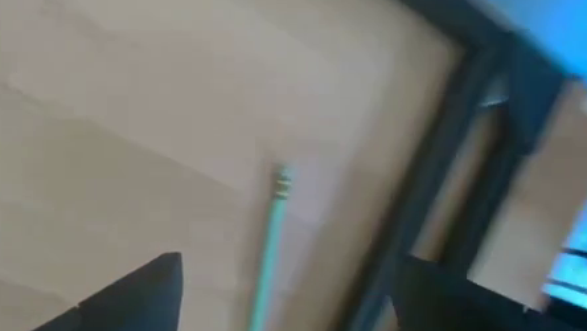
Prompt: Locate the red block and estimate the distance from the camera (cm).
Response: No red block in view

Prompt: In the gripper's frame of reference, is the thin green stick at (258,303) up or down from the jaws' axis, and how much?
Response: Down 9.3 cm

